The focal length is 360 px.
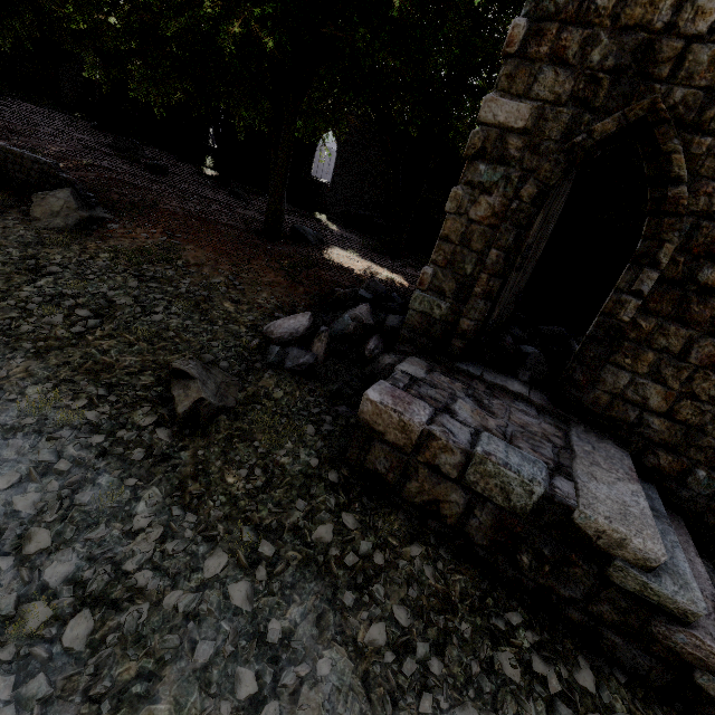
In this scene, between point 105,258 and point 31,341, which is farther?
point 105,258

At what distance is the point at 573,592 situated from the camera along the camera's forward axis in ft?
13.1

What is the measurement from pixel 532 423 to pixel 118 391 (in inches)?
234

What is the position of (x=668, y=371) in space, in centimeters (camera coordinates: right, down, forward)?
(433, 19, 497)

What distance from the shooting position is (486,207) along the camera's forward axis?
17.9 ft

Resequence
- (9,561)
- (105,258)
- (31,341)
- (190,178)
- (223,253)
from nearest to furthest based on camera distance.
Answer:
1. (9,561)
2. (31,341)
3. (105,258)
4. (223,253)
5. (190,178)

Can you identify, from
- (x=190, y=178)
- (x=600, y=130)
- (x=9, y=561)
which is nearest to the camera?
(x=9, y=561)

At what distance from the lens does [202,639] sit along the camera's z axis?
3.23 meters

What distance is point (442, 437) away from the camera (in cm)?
425

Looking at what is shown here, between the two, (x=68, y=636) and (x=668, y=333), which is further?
(x=668, y=333)

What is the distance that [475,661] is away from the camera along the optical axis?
362 cm

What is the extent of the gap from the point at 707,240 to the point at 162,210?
37.6ft

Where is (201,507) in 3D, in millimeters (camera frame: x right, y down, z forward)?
(-1798, 1734, 4125)

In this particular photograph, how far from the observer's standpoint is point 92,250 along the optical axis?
24.9ft

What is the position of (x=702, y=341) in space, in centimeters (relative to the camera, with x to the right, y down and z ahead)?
(456, -21, 473)

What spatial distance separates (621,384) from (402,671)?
471 centimetres

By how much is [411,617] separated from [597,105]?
21.5 ft

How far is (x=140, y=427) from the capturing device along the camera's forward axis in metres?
4.72

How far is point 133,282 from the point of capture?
7059mm

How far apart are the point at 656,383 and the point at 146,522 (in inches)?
266

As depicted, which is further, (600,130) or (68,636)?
(600,130)

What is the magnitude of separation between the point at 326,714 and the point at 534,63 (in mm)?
7648

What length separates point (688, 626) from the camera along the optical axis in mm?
3590
